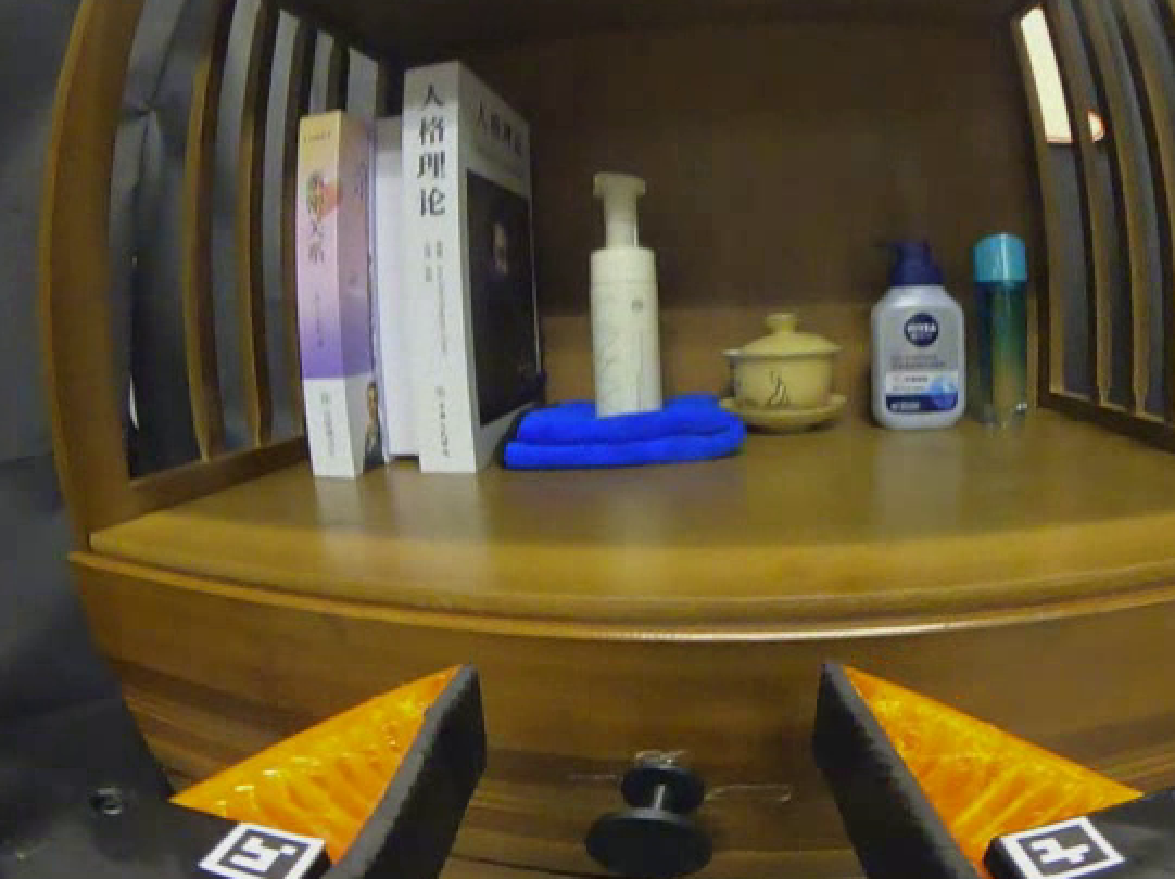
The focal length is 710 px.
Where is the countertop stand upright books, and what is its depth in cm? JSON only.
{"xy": [415, 283], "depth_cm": 37.3}
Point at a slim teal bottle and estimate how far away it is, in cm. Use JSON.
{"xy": [1002, 326], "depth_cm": 42.3}
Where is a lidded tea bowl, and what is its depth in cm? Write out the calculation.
Pixel: (782, 374)
Opposite edges: (731, 376), (840, 370)
Size in pixels = √((840 − 731)² + (376 − 370)²) = 109 px
Real size ≈ 7.1 cm
Depth = focal length × real size ÷ size in pixels = 710 × 7.1 ÷ 109 = 46.2 cm
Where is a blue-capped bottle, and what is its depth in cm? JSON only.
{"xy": [917, 344], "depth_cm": 43.2}
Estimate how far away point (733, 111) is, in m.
0.512
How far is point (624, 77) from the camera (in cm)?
51.9
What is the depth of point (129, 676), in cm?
22.7
